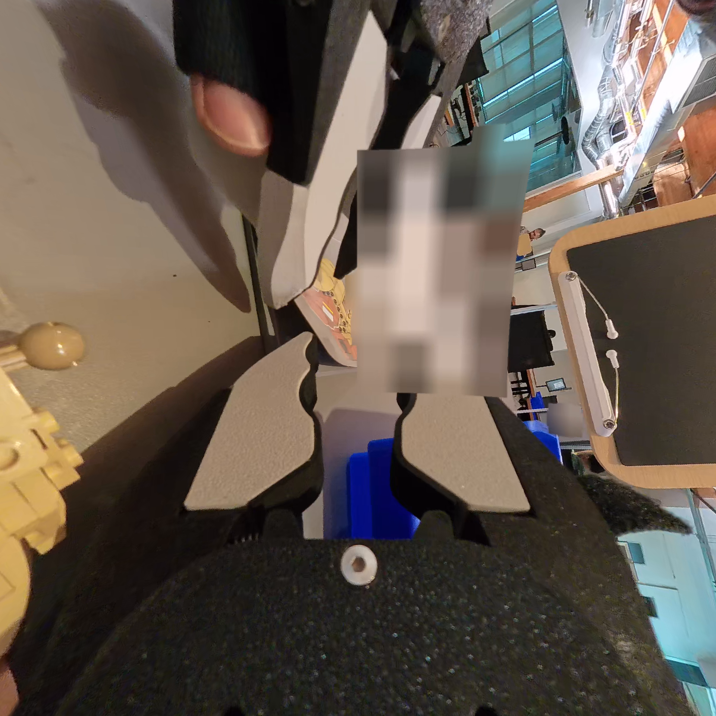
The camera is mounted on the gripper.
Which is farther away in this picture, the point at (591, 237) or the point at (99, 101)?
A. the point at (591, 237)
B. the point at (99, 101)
A
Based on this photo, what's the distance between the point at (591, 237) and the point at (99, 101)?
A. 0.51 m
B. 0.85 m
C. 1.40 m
A
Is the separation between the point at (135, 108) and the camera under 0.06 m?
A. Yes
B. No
B
